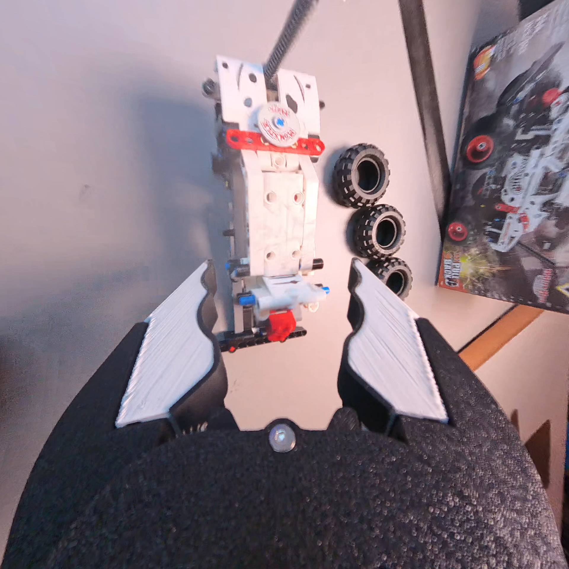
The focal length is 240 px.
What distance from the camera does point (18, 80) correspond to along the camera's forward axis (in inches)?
5.61

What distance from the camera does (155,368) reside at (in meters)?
0.071

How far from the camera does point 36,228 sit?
15.9 centimetres

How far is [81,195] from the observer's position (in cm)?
16.4

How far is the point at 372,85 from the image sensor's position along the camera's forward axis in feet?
0.744

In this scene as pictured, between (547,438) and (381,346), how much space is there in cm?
71.1

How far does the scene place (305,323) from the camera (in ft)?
0.831

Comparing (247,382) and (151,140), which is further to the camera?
(247,382)

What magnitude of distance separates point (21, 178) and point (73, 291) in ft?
0.252

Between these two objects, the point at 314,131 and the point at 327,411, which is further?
the point at 327,411

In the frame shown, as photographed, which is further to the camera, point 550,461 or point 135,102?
point 550,461

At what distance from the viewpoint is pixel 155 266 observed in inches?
7.48

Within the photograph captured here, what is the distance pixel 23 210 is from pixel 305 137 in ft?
0.609

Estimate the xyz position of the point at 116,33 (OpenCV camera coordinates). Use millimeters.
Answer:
(-109, -162, 154)

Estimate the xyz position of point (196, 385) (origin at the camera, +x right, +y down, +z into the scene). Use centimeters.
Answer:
(-2.4, 2.8, 6.6)

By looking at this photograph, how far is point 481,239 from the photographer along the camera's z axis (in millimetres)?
259

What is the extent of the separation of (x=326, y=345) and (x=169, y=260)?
183mm
